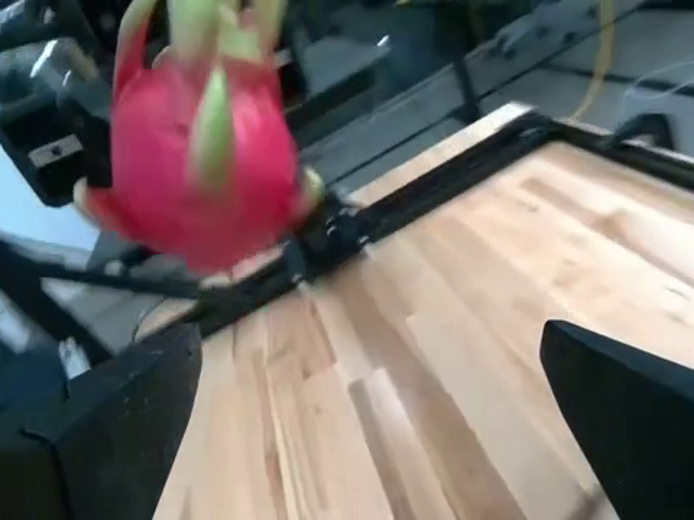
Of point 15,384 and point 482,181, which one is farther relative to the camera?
point 15,384

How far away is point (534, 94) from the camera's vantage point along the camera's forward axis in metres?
2.774

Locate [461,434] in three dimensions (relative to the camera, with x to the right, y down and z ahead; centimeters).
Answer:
(9.6, 14.5, 39.1)

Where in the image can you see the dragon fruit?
(203,159)

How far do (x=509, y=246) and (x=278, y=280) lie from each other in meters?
0.317

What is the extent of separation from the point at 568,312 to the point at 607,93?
2465mm

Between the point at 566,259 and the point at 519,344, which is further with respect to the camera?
the point at 566,259

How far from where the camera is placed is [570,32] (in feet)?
10.571

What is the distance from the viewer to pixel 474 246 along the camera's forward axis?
56.8 centimetres

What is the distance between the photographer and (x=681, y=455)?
0.070m

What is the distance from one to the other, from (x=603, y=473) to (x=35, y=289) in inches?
25.99

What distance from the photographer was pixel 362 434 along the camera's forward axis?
1.420 ft

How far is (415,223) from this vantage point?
661mm

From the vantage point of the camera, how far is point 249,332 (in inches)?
25.07

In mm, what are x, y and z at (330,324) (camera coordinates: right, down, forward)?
(-21, 79, 576)

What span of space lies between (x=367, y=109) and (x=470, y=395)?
11.130 ft

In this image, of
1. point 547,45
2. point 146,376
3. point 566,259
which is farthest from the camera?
point 547,45

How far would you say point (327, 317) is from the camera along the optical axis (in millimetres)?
589
